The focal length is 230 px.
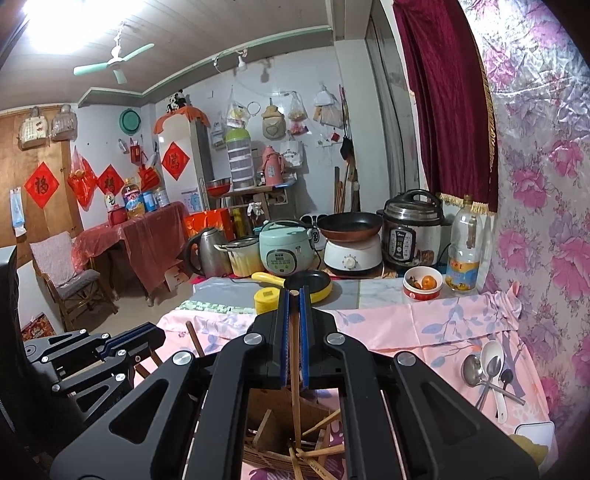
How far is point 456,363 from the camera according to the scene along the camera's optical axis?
0.32 metres

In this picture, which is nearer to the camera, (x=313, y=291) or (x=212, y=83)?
(x=313, y=291)

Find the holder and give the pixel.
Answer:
(284, 440)

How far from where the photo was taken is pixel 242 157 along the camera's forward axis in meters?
2.02

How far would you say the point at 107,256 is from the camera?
1616 mm

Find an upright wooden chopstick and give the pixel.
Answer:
(295, 377)

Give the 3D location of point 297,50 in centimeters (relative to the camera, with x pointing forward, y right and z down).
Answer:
(184.7, 1.2, -199.7)

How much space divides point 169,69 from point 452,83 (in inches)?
98.99

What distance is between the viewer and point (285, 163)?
86.22 inches

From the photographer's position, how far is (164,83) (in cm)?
185.4

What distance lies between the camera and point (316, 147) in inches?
87.02

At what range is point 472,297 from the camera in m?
0.46

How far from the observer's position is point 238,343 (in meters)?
0.07

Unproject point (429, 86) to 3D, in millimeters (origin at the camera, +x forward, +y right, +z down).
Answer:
(657, 544, -608)

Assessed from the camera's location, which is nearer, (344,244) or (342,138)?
(344,244)

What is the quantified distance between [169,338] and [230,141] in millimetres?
1888

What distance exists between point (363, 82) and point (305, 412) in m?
2.33

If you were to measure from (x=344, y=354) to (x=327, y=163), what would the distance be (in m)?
2.34
